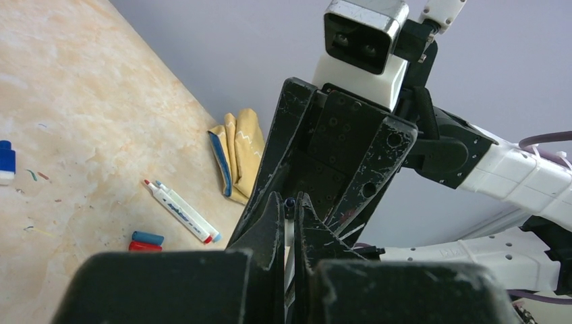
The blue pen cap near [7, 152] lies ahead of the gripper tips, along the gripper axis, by 3 in.
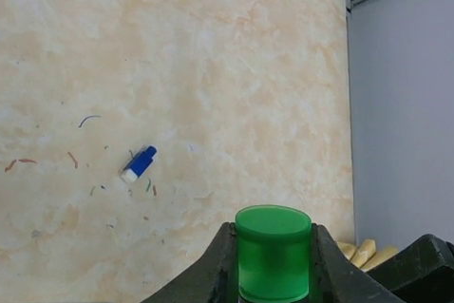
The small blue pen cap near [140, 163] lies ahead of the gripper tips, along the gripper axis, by 7 in.
